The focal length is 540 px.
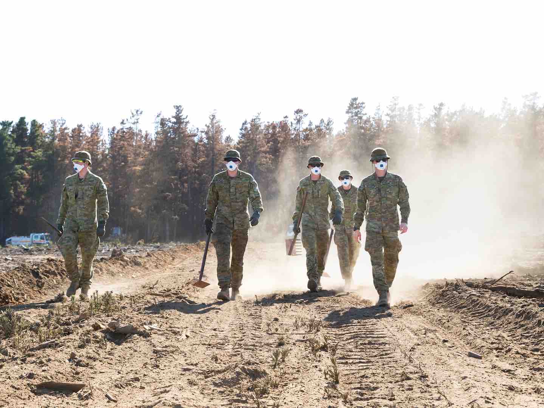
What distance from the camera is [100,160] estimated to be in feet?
237

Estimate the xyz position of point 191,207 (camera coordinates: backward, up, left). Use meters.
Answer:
(-63.65, -0.47, 9.49)

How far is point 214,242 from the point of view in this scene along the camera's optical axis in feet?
33.8

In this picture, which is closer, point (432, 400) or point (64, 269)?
point (432, 400)

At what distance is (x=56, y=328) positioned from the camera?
6402 mm

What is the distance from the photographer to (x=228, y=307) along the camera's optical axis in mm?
8883

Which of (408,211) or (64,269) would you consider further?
(64,269)

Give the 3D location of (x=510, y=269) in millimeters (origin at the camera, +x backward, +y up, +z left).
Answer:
(-15270, -1850, -6705)

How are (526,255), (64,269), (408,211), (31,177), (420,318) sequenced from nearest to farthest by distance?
(420,318), (408,211), (64,269), (526,255), (31,177)

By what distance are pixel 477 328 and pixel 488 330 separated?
212 mm

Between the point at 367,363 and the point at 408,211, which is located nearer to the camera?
the point at 367,363

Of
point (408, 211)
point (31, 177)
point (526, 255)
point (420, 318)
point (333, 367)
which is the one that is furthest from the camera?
point (31, 177)

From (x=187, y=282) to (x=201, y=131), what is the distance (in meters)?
53.2

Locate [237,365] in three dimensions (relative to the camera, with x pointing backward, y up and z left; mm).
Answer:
(-4973, -1486, 318)

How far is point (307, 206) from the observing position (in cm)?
1172

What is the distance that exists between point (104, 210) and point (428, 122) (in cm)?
6901

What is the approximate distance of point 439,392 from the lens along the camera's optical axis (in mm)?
4229

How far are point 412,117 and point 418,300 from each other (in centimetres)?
7059

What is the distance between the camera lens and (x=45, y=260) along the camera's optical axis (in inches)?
754

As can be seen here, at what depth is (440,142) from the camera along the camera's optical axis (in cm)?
6137

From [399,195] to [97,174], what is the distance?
6348 centimetres

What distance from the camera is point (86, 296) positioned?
32.8ft

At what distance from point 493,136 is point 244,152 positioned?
27.7 meters
